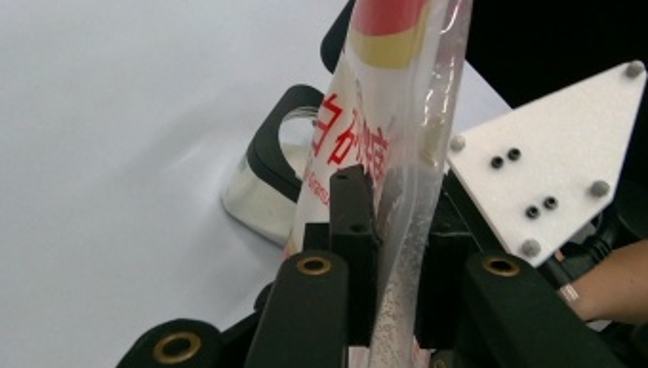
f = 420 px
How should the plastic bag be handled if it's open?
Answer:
Keep it upright and grip it gently.
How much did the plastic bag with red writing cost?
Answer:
The photo doesn't show a price, so I can't tell what the bag cost.
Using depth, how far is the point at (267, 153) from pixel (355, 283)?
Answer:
about 16.3 centimeters
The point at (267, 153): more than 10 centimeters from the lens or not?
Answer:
yep
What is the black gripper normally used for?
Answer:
Grasping and holding objects.
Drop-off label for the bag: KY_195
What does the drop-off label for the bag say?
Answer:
The drop-off label says KY_195.
